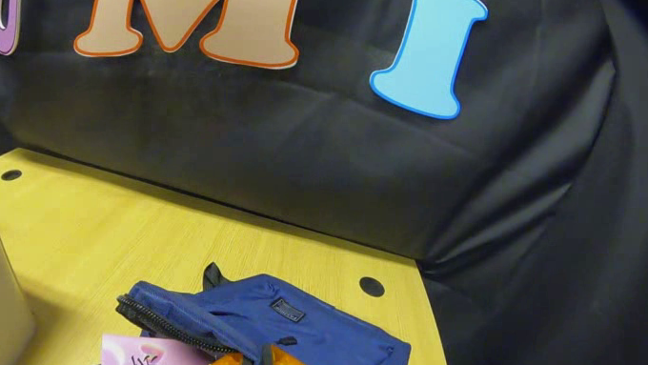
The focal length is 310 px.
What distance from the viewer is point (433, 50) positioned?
1.361ft

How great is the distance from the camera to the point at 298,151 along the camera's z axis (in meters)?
0.521

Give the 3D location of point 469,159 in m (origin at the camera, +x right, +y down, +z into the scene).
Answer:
(0.266, -0.054, 0.510)

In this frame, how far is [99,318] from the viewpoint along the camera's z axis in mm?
264

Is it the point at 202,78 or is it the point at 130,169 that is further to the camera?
the point at 130,169

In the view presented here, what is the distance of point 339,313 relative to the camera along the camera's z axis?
41.4cm

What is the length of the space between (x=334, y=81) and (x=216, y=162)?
0.269m

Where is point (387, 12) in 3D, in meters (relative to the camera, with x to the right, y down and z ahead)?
(0.110, -0.291, 0.389)

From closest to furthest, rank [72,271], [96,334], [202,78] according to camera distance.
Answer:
[96,334] → [72,271] → [202,78]

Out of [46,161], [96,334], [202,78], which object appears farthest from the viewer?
[46,161]

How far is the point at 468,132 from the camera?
1.586 feet

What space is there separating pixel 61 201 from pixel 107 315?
32.3 cm

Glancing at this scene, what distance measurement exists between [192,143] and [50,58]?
1.246 ft

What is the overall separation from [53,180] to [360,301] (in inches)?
27.55

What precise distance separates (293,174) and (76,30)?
20.87 inches

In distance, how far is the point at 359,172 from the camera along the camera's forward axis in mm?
539

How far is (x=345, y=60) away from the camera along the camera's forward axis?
43.5cm

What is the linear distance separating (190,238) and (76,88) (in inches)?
16.54

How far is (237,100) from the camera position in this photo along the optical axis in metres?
0.472

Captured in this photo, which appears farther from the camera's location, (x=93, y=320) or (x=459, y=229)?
(x=459, y=229)

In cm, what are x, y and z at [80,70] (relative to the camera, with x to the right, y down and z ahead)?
(-43.5, -27.2, 40.6)

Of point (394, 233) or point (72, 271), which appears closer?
point (72, 271)

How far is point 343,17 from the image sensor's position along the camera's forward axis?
397 mm
